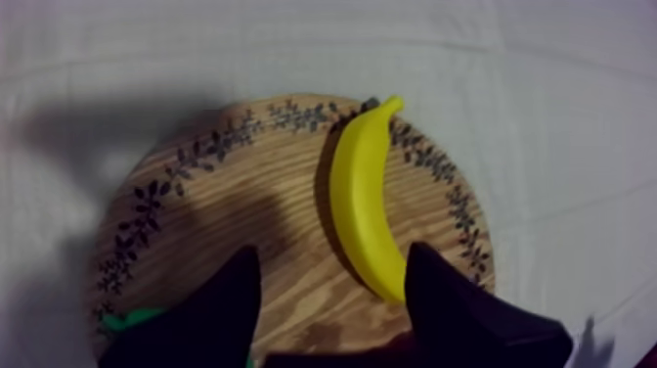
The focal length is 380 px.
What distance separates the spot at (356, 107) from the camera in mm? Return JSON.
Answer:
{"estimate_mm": 281}
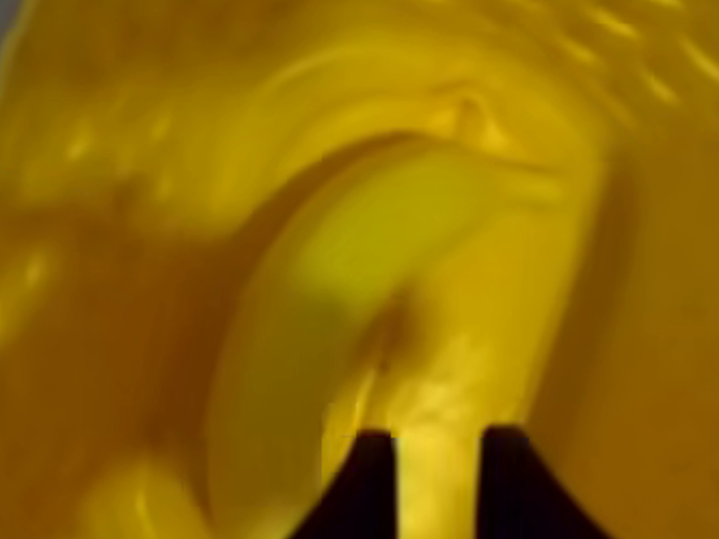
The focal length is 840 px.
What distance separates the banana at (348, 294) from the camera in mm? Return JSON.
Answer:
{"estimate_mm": 236}
